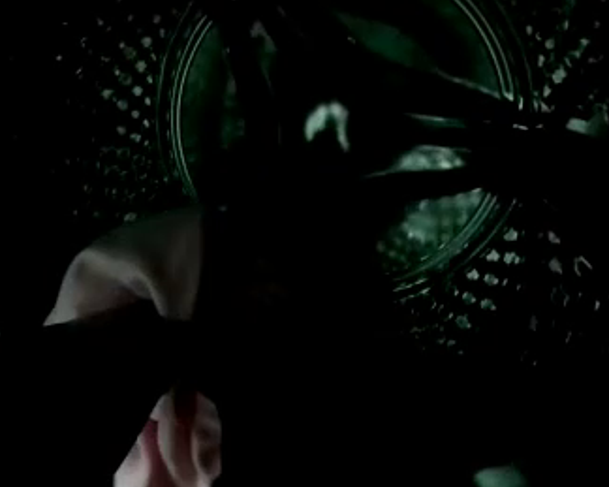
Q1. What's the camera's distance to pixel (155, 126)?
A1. 34.7 cm from the camera.

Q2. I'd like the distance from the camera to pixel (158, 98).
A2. About 33.2 cm from the camera.

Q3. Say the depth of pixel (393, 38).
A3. Around 29.8 cm.

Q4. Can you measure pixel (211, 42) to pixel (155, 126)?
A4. Straight line: 15.4 cm.

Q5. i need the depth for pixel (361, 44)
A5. Roughly 30.4 cm from the viewpoint.

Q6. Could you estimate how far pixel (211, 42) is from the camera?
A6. Close to 32.4 cm.

